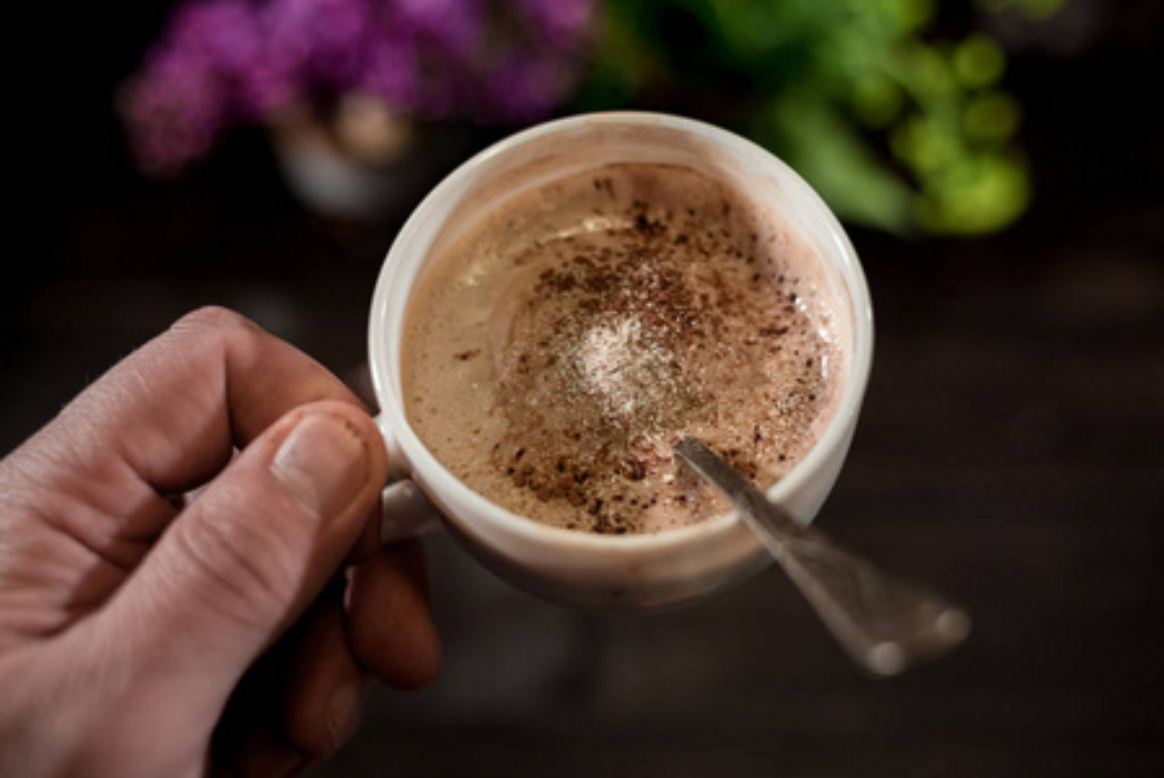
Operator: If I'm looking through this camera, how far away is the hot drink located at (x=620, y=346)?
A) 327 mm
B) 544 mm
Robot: A
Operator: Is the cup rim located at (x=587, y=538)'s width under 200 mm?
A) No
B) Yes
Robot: B
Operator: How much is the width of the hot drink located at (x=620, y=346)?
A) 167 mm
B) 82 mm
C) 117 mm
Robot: B
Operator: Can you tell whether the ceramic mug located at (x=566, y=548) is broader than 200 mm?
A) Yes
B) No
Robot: B
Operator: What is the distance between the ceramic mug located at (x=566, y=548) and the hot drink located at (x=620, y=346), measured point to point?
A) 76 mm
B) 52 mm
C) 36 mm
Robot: B
